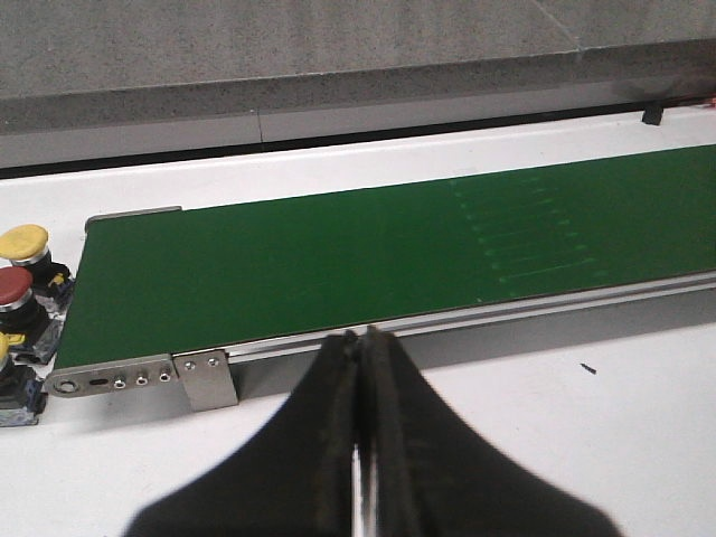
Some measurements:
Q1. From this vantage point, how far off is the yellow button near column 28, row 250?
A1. Estimated at 0.437 m.

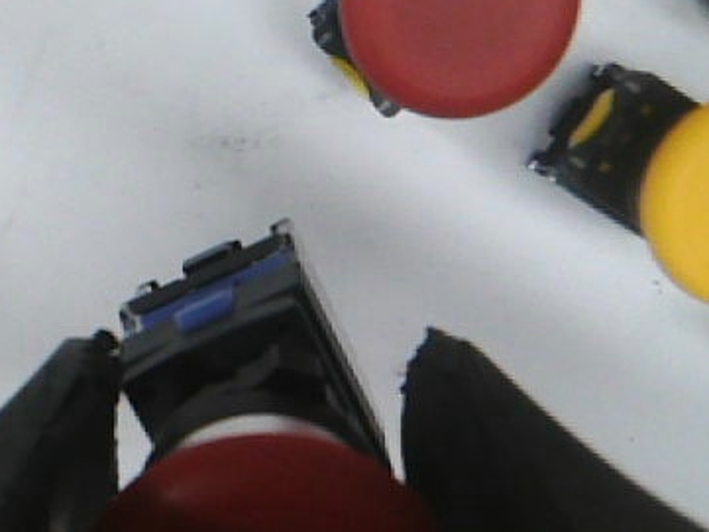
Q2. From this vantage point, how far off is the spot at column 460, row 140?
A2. Estimated at 0.237 m.

